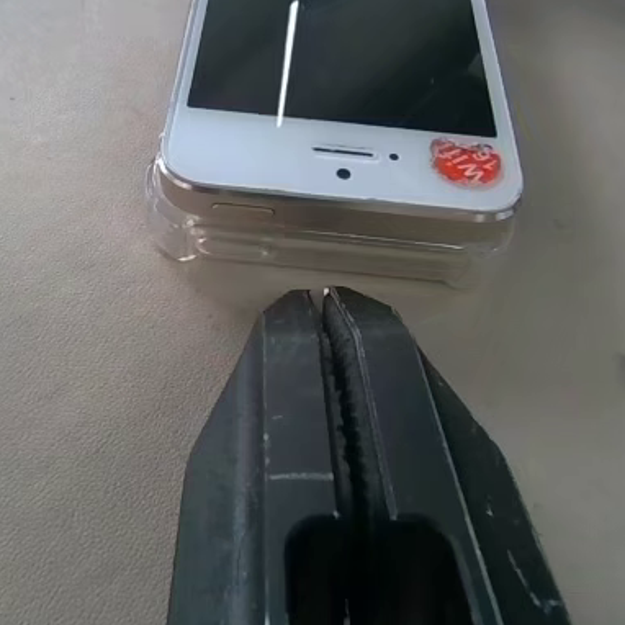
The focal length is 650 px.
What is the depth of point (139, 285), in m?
0.105
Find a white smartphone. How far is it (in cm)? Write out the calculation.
Position in the image: (341, 82)
Edge pixels: (187, 33), (495, 52)
Apparent size = √((495 - 187)² + (52 - 33)²) = 309 px
True size ≈ 5.6 cm
Depth = focal length × true size / apparent size = 650 × 5.6 / 309 = 11.8 cm
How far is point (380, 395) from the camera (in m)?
0.068
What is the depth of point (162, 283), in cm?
10.5
